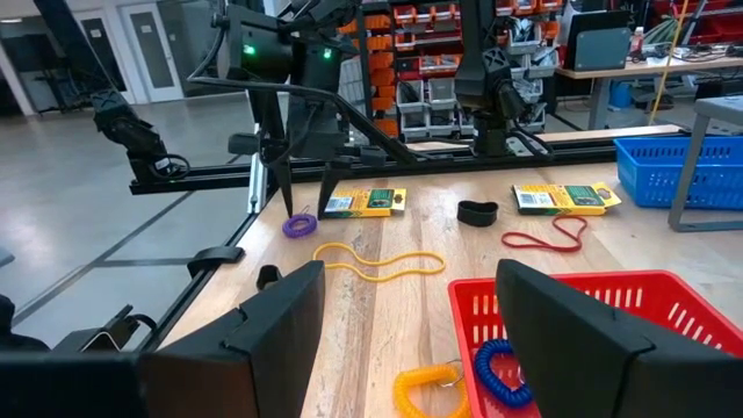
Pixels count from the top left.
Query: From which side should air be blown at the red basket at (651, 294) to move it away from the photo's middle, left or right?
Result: left
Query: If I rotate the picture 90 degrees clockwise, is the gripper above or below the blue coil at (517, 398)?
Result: above
